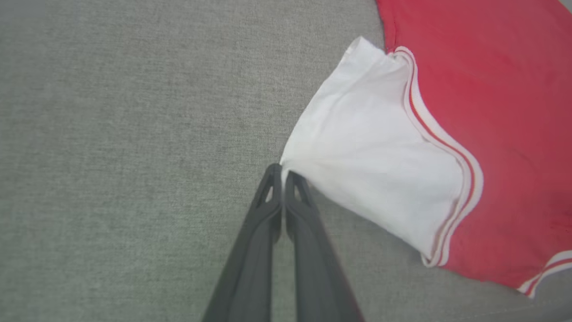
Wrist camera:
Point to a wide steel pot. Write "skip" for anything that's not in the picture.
skip

Give the pixel coordinates of the garment. Write "skip" for anything that's not in the picture.
(x=371, y=146)

